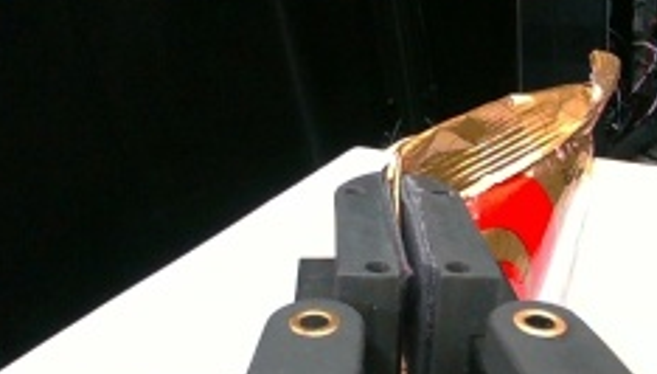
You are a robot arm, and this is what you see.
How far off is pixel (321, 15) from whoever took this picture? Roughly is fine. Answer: Pixel (321, 15) sits about 53 inches away.
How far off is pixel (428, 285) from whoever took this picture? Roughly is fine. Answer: Pixel (428, 285) sits about 3 inches away.
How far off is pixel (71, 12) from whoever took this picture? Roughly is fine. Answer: Pixel (71, 12) sits about 39 inches away.
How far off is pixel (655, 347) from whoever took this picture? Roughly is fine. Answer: Pixel (655, 347) sits about 11 inches away.
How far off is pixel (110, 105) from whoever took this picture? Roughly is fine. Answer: Pixel (110, 105) sits about 41 inches away.
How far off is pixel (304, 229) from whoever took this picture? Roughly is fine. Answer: Pixel (304, 229) sits about 18 inches away.
